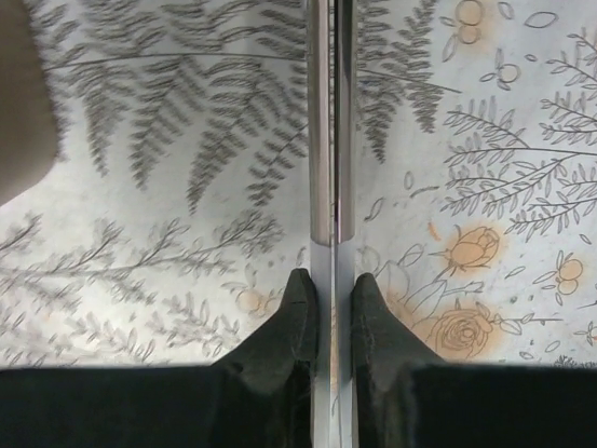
Work out which of the surface at (466, 293) and the surface at (106, 71) is closer to the camera. Answer: the surface at (106, 71)
How far is it from the surface at (397, 66) over to the surface at (106, 71)? Don't use digits. Answer: nine centimetres
I'm trying to tell which is farther from the camera, the surface at (548, 1) or the surface at (593, 312). Answer: the surface at (593, 312)
Say the depth of the surface at (431, 203). Don't use digits. Answer: seventeen centimetres
Say how far the surface at (593, 312) is from the surface at (466, 293). Don't use digits. Answer: six centimetres
The surface at (397, 66) is less than 22 centimetres from camera, true? (Y/N) Answer: Y
Could you estimate how far the surface at (538, 303) is from the camera? Don't use digits. Answer: nineteen centimetres
